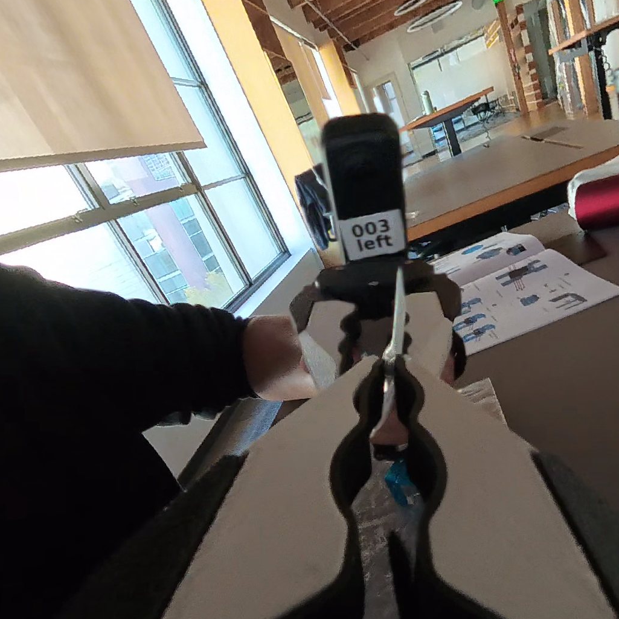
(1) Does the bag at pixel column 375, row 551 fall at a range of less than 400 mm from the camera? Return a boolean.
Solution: True
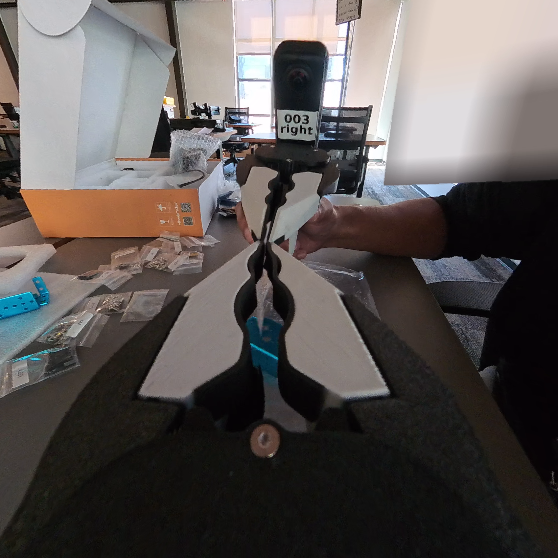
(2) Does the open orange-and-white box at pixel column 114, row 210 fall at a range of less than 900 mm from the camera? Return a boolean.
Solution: True
